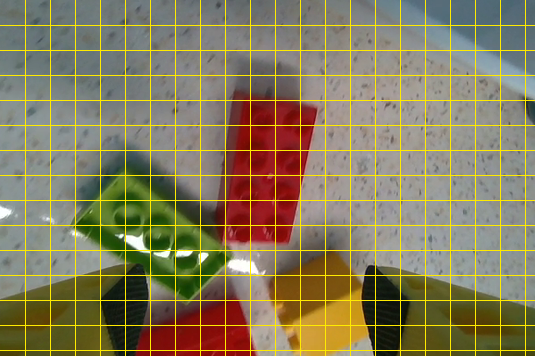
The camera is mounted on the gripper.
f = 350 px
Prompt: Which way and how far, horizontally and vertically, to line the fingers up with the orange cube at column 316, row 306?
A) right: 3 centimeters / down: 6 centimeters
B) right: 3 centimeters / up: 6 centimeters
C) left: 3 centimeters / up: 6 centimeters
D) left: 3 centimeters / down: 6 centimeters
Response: A

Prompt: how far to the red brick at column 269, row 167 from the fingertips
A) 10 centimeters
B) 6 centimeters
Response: B

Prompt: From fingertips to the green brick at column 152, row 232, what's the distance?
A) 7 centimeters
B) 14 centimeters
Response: A

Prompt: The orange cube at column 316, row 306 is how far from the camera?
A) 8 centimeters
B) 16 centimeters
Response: B

